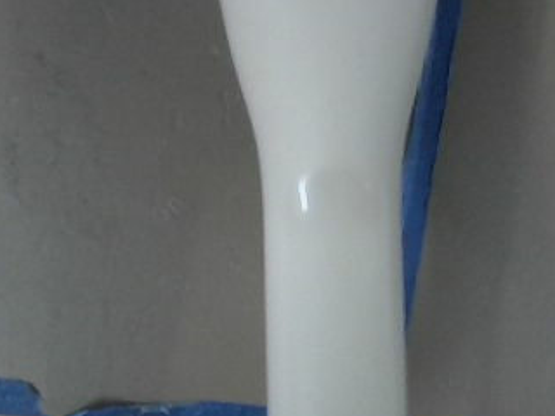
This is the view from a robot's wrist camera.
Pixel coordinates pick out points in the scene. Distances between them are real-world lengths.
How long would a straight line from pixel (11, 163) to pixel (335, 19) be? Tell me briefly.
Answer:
Roughly 9.5 centimetres.
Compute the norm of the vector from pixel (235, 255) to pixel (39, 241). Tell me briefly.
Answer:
Looks like 4.6 centimetres.
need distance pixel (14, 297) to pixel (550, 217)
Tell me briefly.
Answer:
My estimate is 12.8 centimetres.
